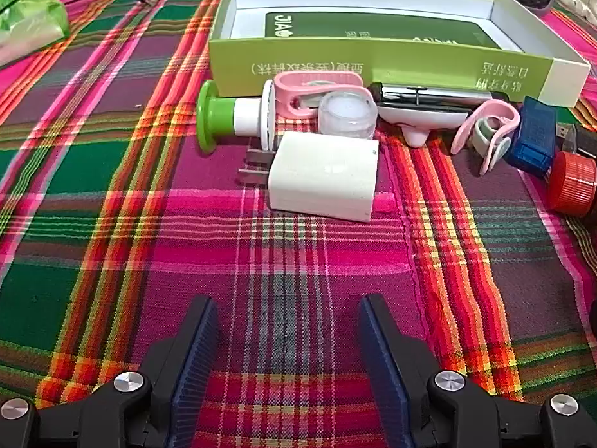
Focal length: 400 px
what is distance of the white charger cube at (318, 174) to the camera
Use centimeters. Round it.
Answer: About 14 cm from the camera.
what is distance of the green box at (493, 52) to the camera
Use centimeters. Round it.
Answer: About 19 cm from the camera.
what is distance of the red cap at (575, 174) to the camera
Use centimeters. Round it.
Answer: About 13 cm from the camera.
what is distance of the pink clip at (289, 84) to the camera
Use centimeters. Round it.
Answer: About 20 cm from the camera.
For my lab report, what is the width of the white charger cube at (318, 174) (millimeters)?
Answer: Probably around 39 mm.
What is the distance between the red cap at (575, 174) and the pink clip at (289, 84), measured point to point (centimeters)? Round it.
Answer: Roughly 15 cm.
